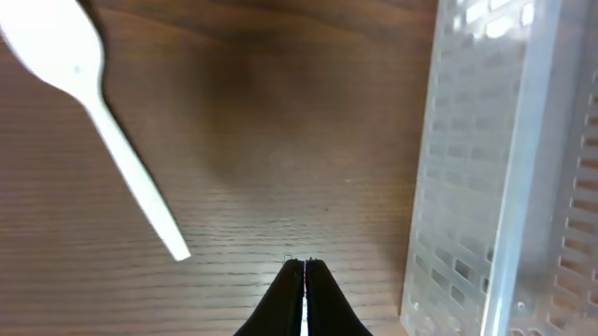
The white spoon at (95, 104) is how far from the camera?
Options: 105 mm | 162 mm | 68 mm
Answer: 162 mm
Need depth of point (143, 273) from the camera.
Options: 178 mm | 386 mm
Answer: 178 mm
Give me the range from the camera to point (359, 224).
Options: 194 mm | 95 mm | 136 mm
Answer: 194 mm
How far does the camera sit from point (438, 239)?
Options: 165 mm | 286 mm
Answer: 165 mm
